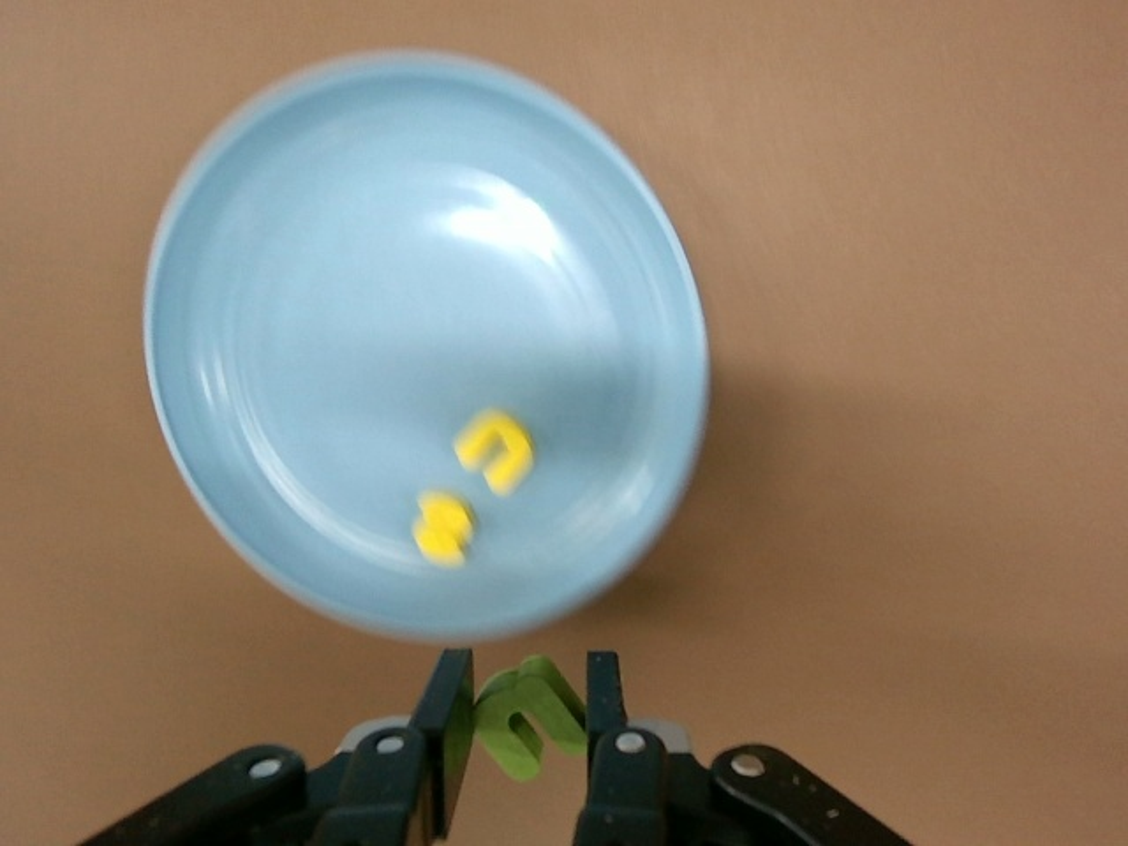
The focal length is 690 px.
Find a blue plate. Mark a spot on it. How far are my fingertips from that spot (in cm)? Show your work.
Where the fingertips would meet: at (526, 689), depth ~ 16.4 cm
Blue plate: at (409, 247), depth ~ 24.2 cm
Forward = object depth - fingertip depth = 24.2 - 16.4 = 7.8 cm
Right of the fingertips ~ -4.6 cm
Down from the fingertips ~ -12.7 cm
Distance = sqrt(forward**2 + right**2 + down**2) = sqrt(7.8**2 + (-4.6)**2 + (-12.7)**2) = 15.6 cm
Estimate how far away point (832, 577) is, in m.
0.260
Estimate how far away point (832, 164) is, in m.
0.228
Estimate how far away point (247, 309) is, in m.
0.248
